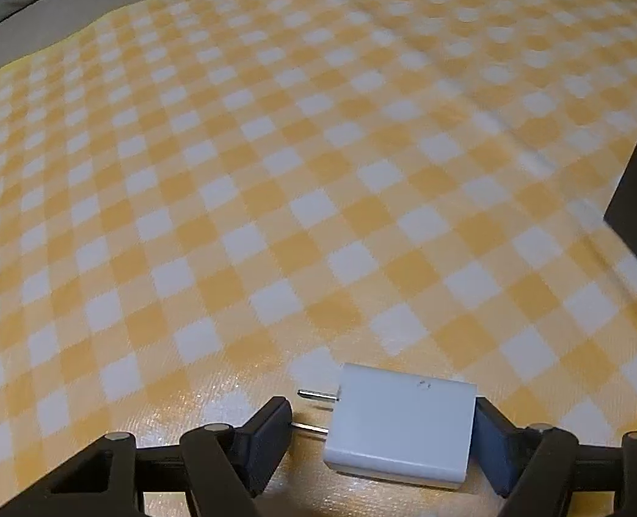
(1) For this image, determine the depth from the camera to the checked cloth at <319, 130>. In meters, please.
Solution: approximately 0.26 meters
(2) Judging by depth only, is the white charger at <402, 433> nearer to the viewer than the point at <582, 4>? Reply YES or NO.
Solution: YES
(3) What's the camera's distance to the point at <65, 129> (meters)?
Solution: approximately 0.31 meters
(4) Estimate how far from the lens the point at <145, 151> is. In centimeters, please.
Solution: approximately 28 centimeters
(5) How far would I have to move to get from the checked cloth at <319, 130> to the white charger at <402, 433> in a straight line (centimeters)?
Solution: approximately 19 centimeters
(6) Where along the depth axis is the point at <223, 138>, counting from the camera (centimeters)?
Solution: approximately 27 centimeters
